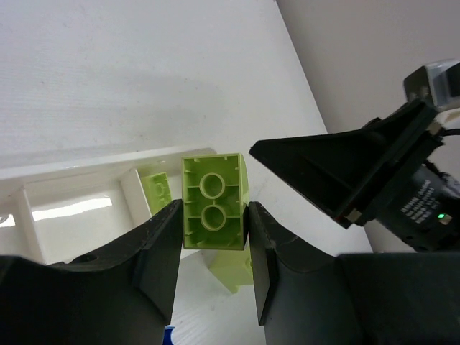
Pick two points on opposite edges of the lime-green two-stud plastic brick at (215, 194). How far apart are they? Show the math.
True size ≈ 4.6 cm
Edges: (215, 155), (215, 249)
Size in the image = 249 - 155 = 94 px
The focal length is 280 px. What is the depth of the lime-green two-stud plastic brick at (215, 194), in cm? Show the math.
Distance = focal length * true size / size in the image = 280 * 4.6 / 94 = 13.7 cm
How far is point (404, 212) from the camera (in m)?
0.205
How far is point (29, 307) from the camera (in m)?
0.037
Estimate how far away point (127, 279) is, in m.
0.062
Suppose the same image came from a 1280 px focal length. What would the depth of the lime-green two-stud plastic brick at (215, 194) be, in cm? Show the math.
Distance = focal length * true size / size in the image = 1280 * 4.6 / 94 = 62.6 cm
